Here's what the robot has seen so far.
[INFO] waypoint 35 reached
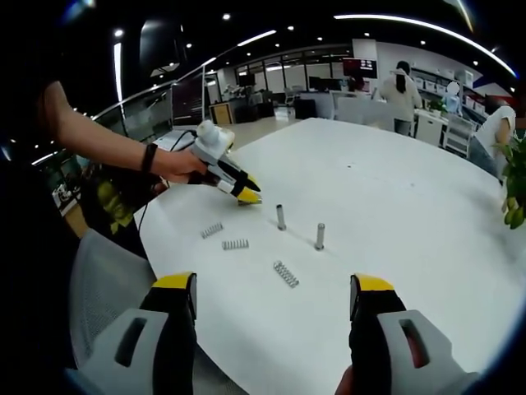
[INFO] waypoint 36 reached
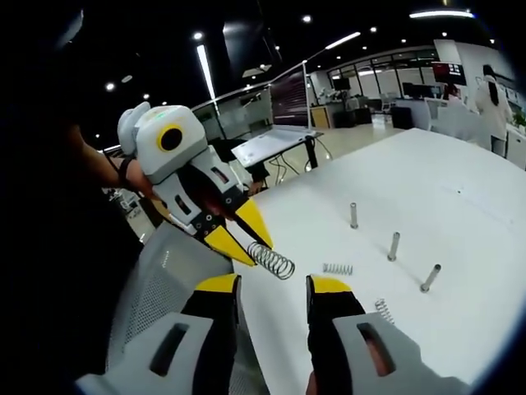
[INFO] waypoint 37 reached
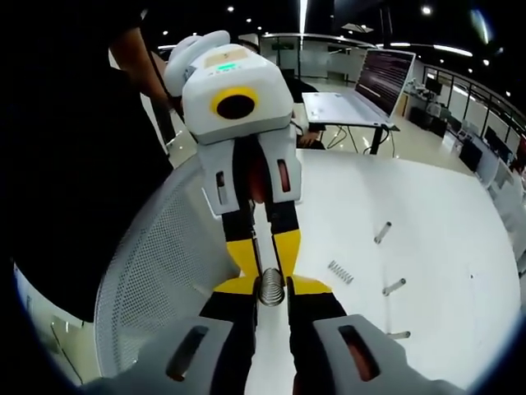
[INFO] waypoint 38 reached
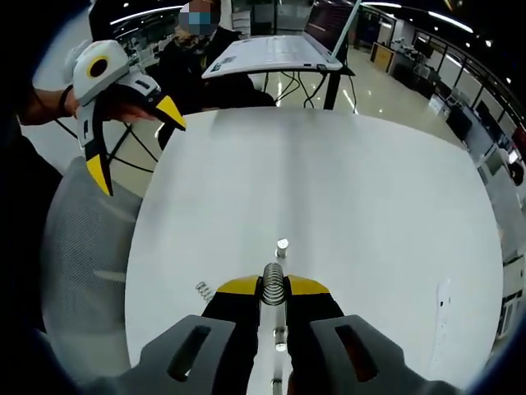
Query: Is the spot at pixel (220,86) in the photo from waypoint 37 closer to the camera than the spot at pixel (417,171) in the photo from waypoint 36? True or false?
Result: True.
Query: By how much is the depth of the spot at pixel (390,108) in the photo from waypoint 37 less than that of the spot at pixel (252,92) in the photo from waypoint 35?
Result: 170.0 inches.
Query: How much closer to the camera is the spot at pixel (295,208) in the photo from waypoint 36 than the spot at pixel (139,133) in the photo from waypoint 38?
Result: 45.2 inches.
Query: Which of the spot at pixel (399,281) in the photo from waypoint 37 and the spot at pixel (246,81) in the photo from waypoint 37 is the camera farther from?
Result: The spot at pixel (399,281) in the photo from waypoint 37.
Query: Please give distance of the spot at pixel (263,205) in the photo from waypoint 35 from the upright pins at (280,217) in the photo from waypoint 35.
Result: 3.8 inches.
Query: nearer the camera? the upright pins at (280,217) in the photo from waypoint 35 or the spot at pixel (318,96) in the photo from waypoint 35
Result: The upright pins at (280,217) in the photo from waypoint 35.
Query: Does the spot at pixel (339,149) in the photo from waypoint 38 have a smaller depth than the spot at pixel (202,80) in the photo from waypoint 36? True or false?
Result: True.
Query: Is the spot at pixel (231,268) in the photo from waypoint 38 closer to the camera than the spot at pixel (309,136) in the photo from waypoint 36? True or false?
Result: True.
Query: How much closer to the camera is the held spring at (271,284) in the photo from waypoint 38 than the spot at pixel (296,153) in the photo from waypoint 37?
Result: 17.0 inches.
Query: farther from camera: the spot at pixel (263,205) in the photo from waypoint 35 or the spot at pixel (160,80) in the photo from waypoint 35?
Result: The spot at pixel (160,80) in the photo from waypoint 35.
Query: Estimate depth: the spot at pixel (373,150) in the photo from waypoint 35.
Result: 23.2 inches.
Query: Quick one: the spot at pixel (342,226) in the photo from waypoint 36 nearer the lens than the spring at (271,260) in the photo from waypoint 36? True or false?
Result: False.
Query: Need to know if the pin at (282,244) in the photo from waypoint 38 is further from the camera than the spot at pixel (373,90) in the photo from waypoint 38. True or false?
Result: False.
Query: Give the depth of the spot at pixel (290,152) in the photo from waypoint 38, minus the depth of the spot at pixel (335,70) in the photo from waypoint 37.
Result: -150.1 inches.
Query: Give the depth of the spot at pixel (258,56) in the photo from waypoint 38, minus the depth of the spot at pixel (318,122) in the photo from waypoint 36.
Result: -173.9 inches.
